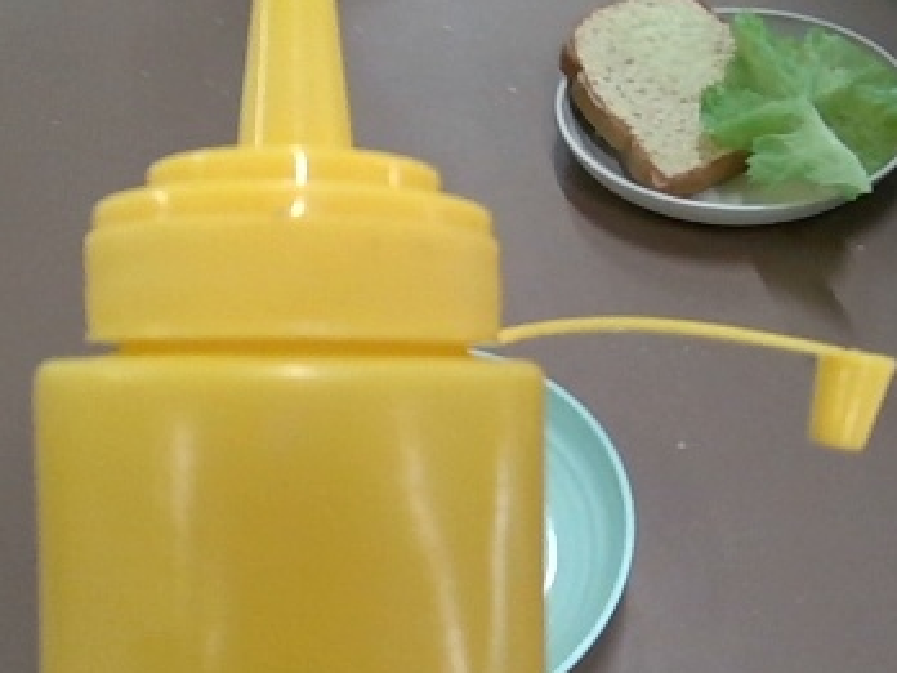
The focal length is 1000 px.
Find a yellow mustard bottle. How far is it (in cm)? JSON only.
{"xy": [292, 506], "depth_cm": 7.9}
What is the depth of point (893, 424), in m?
0.445
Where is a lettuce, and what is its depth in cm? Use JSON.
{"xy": [818, 112], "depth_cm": 51.7}
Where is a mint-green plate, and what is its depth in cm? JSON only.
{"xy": [588, 493], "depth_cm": 42.2}
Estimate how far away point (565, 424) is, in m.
0.440
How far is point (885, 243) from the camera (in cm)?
51.4
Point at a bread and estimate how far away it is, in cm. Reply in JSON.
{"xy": [640, 60], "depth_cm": 57.1}
